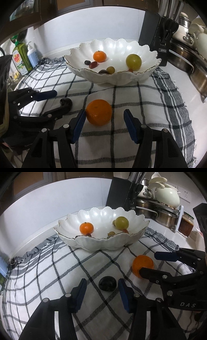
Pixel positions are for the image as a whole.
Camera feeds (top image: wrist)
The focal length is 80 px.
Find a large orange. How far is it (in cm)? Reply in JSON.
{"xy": [99, 111], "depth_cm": 11.8}
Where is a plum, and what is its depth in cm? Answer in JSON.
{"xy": [66, 102], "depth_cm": 14.8}
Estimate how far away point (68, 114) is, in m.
0.148
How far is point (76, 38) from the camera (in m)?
0.334
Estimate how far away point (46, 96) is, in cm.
13.7
